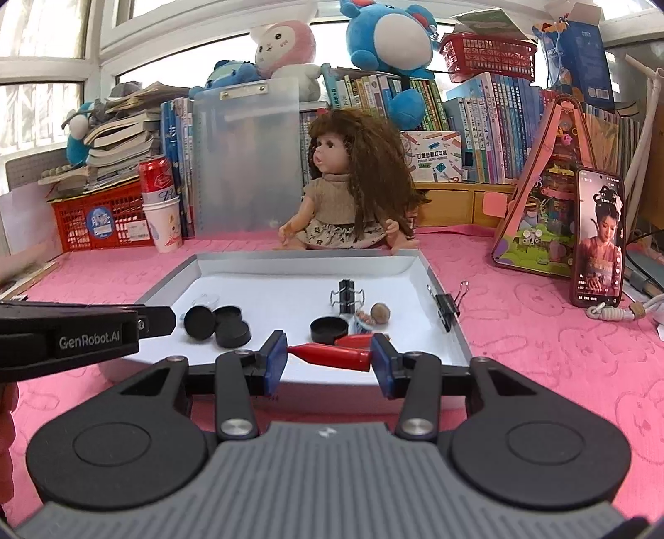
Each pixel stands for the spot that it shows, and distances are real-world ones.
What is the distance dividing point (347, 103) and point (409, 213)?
26.8 cm

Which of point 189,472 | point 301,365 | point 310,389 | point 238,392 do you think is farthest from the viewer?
point 301,365

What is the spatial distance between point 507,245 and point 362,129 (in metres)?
0.26

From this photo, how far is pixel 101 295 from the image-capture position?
0.37m

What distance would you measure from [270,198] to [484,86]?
1.584ft

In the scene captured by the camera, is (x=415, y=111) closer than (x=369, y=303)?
No

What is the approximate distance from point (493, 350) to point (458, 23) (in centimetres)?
64.0

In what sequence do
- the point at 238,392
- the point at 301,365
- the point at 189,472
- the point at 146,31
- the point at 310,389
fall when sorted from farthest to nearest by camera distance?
1. the point at 146,31
2. the point at 301,365
3. the point at 310,389
4. the point at 238,392
5. the point at 189,472

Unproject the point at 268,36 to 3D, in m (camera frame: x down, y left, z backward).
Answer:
(-0.514, 0.134, -0.553)

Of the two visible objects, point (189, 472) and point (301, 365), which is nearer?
point (189, 472)

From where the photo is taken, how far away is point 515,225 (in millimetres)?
364

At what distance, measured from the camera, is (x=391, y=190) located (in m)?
0.44

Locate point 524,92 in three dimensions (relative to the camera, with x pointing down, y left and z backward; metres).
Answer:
(-0.361, -0.415, -0.480)

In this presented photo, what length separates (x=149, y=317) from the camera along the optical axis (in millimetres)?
151

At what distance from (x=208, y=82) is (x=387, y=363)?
0.69 m

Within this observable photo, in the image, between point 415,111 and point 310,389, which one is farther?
point 415,111

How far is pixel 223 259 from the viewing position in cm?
40.6

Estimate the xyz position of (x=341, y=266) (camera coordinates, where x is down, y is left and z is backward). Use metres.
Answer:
(0.003, -0.017, -0.390)

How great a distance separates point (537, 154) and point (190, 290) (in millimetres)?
481

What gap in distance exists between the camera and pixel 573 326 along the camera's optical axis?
9.71 inches

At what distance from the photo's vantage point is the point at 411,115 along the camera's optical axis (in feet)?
1.66

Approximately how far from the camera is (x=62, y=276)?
45.0 centimetres

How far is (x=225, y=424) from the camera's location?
0.187 feet
